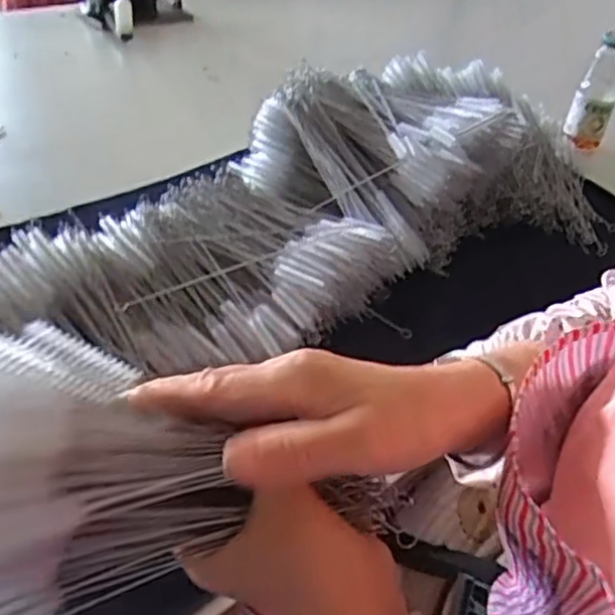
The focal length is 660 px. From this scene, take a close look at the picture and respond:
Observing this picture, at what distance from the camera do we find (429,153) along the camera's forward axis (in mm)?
659

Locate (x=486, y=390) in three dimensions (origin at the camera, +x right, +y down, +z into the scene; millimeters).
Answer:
(82, 38, 300)

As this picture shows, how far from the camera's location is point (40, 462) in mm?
262

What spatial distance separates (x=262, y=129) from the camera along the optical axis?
0.728m

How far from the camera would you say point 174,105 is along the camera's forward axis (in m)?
1.338

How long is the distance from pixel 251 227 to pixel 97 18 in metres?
0.854

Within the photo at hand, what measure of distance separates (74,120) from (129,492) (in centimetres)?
112.4

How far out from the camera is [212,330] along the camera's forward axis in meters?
0.542

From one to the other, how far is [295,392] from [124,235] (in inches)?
14.95

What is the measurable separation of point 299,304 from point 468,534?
0.732 ft

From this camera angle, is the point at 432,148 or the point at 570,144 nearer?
the point at 432,148

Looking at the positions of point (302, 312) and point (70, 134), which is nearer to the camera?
point (302, 312)

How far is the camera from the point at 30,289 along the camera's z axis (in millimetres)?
542

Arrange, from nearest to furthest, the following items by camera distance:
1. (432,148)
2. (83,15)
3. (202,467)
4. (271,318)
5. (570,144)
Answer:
(202,467), (271,318), (432,148), (570,144), (83,15)

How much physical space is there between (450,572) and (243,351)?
226mm

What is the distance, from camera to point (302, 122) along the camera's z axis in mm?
716

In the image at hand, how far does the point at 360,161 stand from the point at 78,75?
71.2 centimetres

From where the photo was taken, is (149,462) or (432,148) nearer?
(149,462)

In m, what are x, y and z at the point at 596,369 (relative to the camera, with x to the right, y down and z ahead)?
(0.153, 0.033, 0.346)

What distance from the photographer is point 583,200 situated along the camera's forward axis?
839 mm

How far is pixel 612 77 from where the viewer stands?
92.6 centimetres

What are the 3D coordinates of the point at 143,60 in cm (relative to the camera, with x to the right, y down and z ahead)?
(-30.5, -45.9, 122.6)

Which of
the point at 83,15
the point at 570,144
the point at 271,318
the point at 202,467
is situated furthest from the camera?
the point at 83,15
